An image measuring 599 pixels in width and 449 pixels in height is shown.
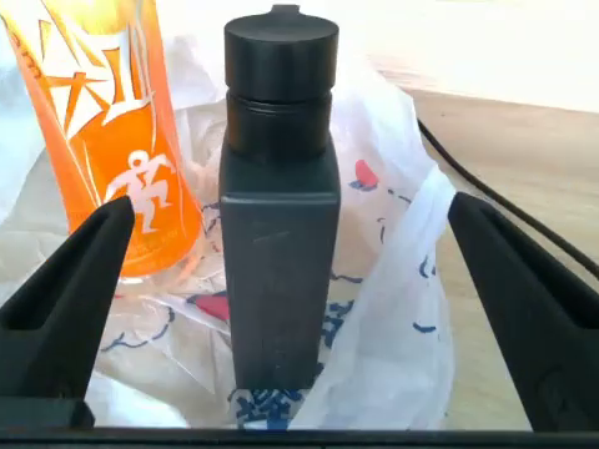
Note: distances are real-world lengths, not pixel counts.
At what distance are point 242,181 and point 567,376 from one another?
0.082 metres

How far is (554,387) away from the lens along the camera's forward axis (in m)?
0.084

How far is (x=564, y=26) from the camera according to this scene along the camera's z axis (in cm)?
37.1

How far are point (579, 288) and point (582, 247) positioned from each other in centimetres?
21.9

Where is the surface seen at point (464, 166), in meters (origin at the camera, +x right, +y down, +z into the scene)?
(0.134, -0.047, 0.343)

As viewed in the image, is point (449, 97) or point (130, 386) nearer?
point (130, 386)

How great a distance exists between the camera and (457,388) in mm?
177

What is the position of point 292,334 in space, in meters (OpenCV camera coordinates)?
(-0.003, 0.039, 0.143)

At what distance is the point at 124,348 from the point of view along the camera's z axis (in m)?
0.179

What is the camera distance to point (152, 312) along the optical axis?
0.637 feet

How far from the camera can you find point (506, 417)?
0.170 meters

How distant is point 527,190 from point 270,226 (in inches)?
10.86

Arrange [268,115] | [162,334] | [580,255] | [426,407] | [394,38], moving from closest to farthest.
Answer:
[268,115] → [426,407] → [162,334] → [580,255] → [394,38]

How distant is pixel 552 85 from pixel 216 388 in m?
0.408

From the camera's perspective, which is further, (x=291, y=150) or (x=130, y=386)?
(x=130, y=386)

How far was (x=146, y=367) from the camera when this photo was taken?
0.567 ft

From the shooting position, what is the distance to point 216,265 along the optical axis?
0.216 meters

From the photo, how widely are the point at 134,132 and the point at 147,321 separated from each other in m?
0.092

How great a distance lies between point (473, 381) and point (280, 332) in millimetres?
94

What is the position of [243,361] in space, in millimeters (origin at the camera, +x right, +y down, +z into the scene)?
(-21, 51, 152)

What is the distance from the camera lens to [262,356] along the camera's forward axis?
5.90 inches

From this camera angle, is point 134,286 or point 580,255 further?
point 580,255

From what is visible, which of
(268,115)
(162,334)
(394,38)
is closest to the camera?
(268,115)
